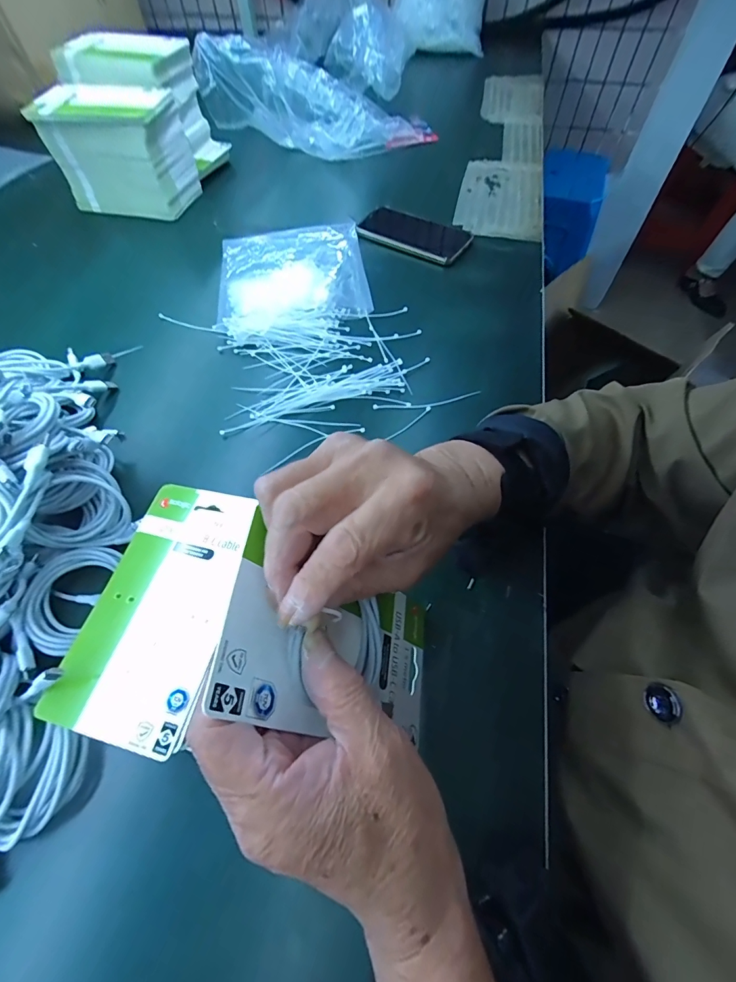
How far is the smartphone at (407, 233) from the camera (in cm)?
59.0
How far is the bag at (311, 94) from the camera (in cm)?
72.7
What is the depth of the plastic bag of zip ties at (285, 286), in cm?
54.8
